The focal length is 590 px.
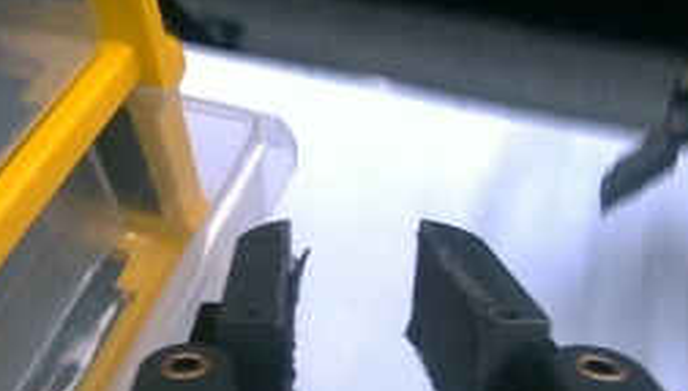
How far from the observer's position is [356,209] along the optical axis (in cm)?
41.0

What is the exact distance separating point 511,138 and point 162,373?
42.5cm

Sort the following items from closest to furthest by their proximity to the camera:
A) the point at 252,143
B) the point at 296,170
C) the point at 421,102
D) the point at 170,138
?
1. the point at 252,143
2. the point at 170,138
3. the point at 296,170
4. the point at 421,102

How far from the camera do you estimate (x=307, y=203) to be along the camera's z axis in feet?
1.35

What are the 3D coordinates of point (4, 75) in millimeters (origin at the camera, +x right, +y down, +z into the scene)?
(-82, -29, 138)

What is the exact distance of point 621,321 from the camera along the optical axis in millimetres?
365

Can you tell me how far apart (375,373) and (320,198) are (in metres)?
0.13

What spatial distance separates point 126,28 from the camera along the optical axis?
17.0 centimetres

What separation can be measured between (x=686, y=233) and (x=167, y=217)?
349mm

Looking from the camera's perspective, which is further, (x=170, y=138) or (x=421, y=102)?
(x=421, y=102)

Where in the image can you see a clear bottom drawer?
(252, 157)

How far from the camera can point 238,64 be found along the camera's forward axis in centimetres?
50.7

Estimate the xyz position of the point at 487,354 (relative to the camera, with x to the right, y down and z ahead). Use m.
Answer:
(0.018, 0.021, 0.077)

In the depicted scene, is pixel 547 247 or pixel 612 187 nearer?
pixel 612 187

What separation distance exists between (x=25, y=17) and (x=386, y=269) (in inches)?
10.81

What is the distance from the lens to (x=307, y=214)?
40.5 cm

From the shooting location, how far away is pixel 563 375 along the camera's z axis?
7.0cm

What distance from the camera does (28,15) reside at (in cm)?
14.4
